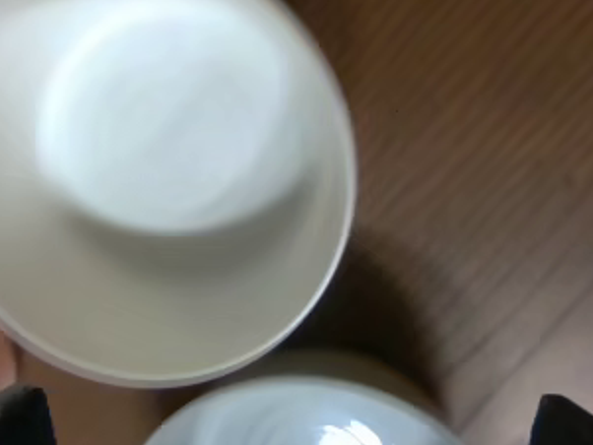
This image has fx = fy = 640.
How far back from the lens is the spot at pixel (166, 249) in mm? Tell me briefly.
That's 220 mm.
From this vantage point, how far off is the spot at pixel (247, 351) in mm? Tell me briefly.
Roughly 176 mm from the viewpoint.
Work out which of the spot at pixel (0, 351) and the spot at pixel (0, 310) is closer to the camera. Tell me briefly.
The spot at pixel (0, 310), by the look of it.
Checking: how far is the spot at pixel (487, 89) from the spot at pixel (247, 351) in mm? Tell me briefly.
~105 mm
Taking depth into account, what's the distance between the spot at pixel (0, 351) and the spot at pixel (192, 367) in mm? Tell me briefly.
Looks like 93 mm.
